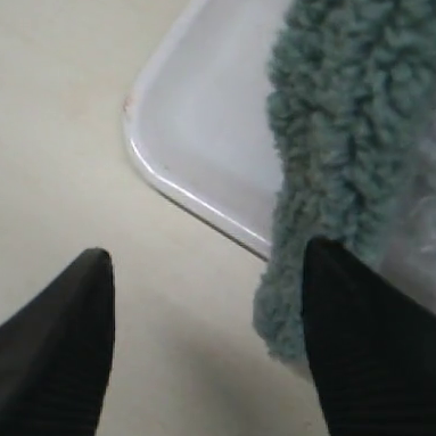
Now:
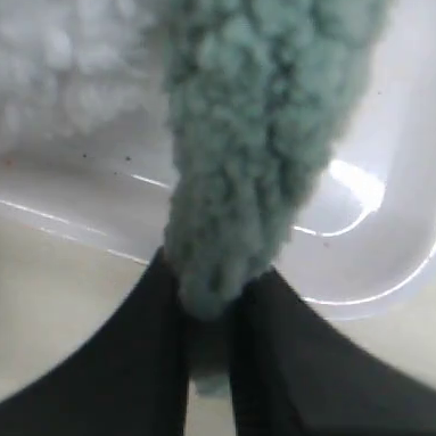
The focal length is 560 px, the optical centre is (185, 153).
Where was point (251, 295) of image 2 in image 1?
on the gripper
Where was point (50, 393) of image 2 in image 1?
on the gripper
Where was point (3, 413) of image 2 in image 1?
on the gripper
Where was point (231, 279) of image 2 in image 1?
moved
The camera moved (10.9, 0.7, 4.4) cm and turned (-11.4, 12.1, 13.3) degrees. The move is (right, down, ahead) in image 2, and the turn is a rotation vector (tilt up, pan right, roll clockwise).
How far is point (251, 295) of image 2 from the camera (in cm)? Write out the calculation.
Same point in image 1: it moves with the camera, so can't triangulate
Depth by eye: about 9.2 cm
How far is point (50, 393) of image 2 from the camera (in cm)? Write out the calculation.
Same point in image 1: it moves with the camera, so can't triangulate
Depth by eye: about 6.3 cm
